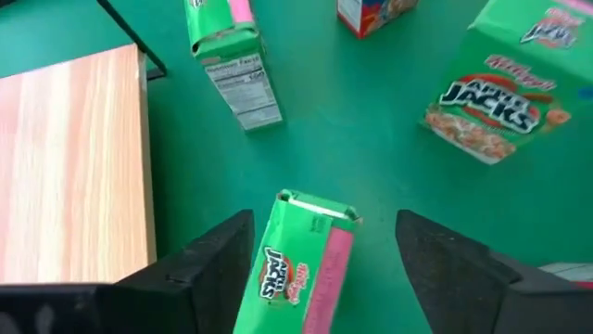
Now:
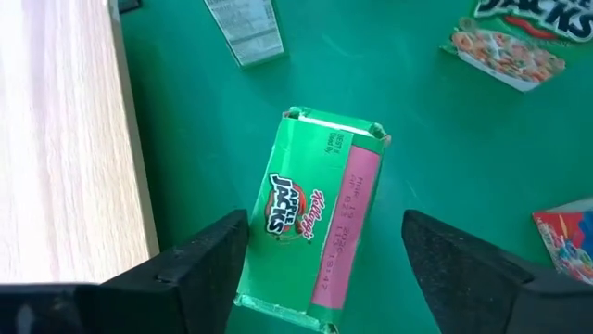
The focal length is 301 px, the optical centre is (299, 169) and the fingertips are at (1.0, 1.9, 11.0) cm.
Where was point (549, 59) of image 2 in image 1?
[503, 142]
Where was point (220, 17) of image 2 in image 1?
[228, 97]
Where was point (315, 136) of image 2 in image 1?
[301, 219]
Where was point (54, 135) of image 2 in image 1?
[80, 185]
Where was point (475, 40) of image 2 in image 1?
[443, 120]
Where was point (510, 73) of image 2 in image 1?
[475, 149]
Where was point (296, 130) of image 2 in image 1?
[286, 211]
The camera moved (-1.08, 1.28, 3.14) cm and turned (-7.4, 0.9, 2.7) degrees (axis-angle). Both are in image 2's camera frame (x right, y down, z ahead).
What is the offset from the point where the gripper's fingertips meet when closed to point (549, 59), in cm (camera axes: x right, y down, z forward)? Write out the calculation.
In image 1: (503, 142)
Lens distortion: small
With the camera's turn undone = (503, 142) rotated by (7.4, -0.9, -2.7) degrees = (498, 93)
Disparity in x = 498 - 549 = -51 px
Pixels from centre = 498 - 299 = 199 px
Depth = (focal length · move right - pixels from centre · move ahead) / disparity = (301 · (-1.08) - 199 · 3.14) / (-51) = (-325.08 - 624.86) / (-51) = -949.94 / (-51) = 18.6 cm
Right of the camera ≈ 15.7 cm
Down from the camera ≈ -6.9 cm
Offset = (right, down, depth) - fingertips = (15.7, -6.9, 18.6) - (1.0, 1.9, 11.0) = (14.7, -8.8, 7.6) cm
Between the fingers? no
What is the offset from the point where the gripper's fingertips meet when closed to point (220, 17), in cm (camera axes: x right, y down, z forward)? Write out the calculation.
In image 1: (228, 97)
Lens distortion: small
With the camera's turn undone = (228, 97) rotated by (7.4, -0.9, -2.7) degrees = (216, 58)
Disparity in y = 58 - 17 = 41 px
Pixels from centre = 58 - 169 = -111 px
Depth = (focal length · move down - pixels from centre · move ahead) / disparity = (301 · 1.28 - (-111) · 3.14) / 41 = (385.28 - (-348.54)) / 41 = 733.82 / 41 = 17.9 cm
Right of the camera = (x - centre x) · depth / focal length = (220 - 299) · 17.9 / 301 = -4.7 cm
Down from the camera = (y - centre y) · depth / focal length = (17 - 169) · 17.9 / 301 = -9.0 cm
Offset = (right, down, depth) - fingertips = (-4.7, -9.0, 17.9) - (1.0, 1.9, 11.0) = (-5.7, -10.9, 6.9) cm
Between the fingers? no
